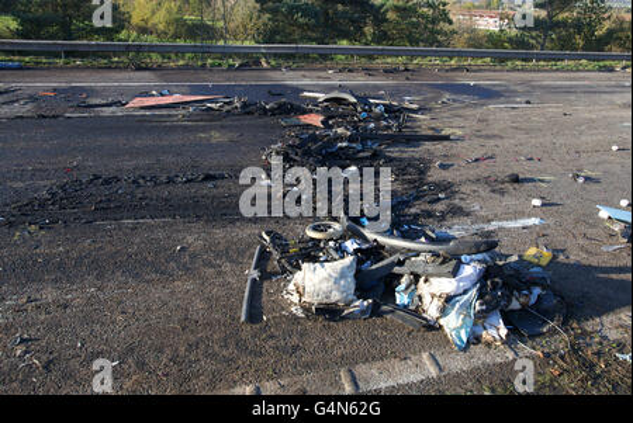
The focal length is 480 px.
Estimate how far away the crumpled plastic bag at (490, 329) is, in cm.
406.2
